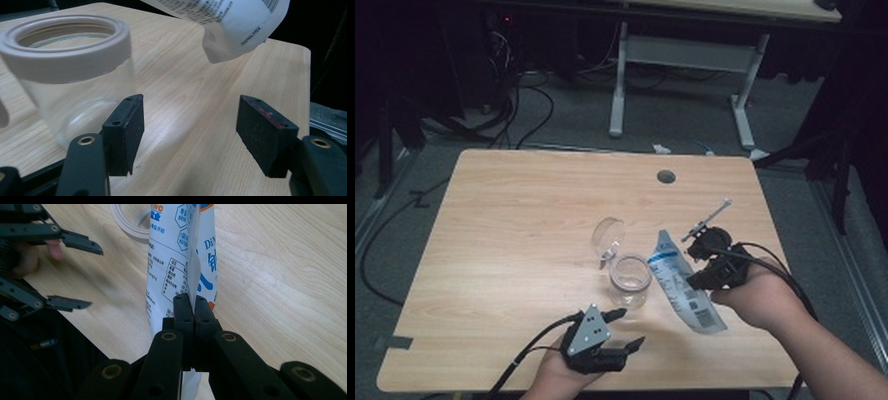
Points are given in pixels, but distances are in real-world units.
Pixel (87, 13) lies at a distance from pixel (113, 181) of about 19 inches.
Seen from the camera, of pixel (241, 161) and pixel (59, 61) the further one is pixel (241, 161).
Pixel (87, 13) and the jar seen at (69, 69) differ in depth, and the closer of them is the jar seen at (69, 69).
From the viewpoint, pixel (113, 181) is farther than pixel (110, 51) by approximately 1 inch.
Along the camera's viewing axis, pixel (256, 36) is 6 inches out.
